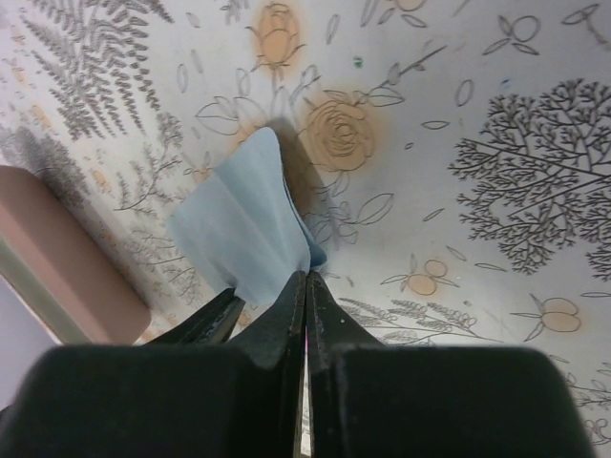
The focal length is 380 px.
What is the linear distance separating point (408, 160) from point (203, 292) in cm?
18.1

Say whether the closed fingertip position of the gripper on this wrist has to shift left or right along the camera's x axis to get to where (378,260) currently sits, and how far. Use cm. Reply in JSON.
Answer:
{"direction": "right", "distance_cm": 3.1}

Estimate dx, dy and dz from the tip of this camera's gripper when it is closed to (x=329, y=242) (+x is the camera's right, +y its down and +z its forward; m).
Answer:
(0.011, -0.015, 0.016)

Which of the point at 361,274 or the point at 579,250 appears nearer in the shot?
the point at 579,250

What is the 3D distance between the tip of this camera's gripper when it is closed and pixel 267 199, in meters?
0.045

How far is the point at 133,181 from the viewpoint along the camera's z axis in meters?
0.230

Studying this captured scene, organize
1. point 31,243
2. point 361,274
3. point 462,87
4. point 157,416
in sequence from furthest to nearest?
point 31,243 > point 361,274 > point 462,87 > point 157,416

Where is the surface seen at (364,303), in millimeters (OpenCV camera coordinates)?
(26, 33, 174)

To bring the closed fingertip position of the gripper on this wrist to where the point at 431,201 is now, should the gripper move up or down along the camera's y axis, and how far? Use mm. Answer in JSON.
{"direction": "up", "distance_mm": 30}

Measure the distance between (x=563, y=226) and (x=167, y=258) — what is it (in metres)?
0.230

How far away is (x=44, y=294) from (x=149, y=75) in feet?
0.864

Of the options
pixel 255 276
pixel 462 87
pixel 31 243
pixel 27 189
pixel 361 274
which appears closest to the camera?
pixel 462 87

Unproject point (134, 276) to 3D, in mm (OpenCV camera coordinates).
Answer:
(-146, 36, 309)

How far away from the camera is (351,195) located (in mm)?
146

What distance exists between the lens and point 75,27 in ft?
0.597

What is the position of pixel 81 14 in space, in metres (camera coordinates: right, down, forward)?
(-0.108, -0.103, 0.175)

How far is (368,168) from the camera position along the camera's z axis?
13.5 cm

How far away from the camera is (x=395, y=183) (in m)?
0.132

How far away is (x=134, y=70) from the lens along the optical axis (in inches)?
6.91

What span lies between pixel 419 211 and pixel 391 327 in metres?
0.065

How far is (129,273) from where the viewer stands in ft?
1.023

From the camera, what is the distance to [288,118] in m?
0.142

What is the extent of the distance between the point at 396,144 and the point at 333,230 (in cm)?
5.0

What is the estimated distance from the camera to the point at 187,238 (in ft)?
0.759

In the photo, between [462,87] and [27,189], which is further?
[27,189]

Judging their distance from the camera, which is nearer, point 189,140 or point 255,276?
point 189,140
